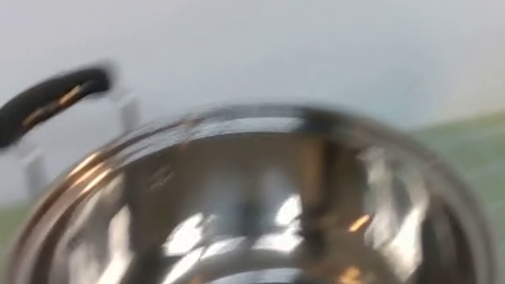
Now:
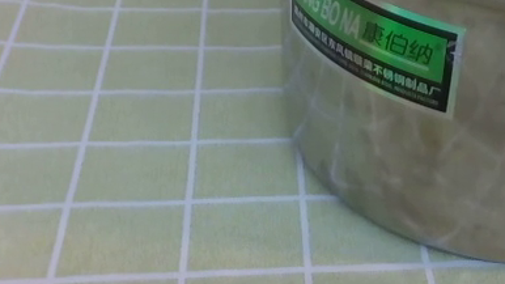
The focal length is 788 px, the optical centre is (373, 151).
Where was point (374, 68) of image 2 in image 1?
out of view
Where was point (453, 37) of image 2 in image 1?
out of view
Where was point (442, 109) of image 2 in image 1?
out of view
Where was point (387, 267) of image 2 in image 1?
out of view
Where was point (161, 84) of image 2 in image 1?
out of view
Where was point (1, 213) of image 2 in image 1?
out of view
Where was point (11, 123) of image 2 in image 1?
out of view
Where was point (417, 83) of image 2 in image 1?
out of view
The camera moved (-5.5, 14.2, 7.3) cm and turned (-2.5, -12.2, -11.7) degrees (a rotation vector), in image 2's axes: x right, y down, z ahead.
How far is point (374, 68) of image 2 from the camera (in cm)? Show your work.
Same point in image 1: out of view, so can't triangulate
Estimated depth ≈ 29.3 cm
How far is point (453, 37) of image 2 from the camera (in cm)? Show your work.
Same point in image 1: out of view, so can't triangulate
Estimated depth ≈ 26.6 cm
